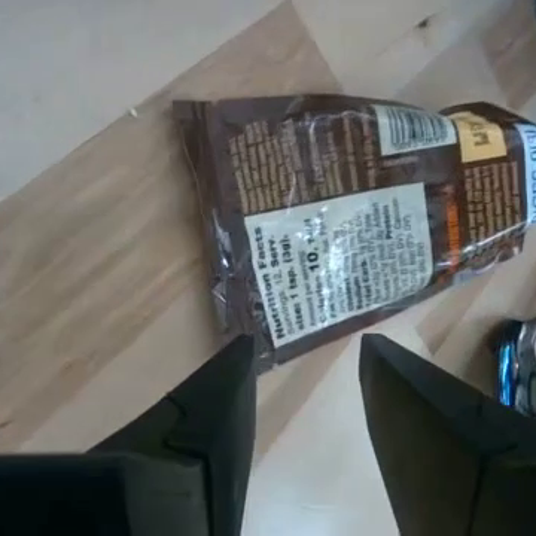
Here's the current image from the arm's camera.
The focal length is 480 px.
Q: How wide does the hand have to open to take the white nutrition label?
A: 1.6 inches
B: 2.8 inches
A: A
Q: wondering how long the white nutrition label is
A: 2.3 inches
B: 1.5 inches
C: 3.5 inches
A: A
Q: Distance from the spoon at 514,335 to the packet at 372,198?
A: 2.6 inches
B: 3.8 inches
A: B
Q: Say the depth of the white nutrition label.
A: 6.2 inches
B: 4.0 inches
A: A
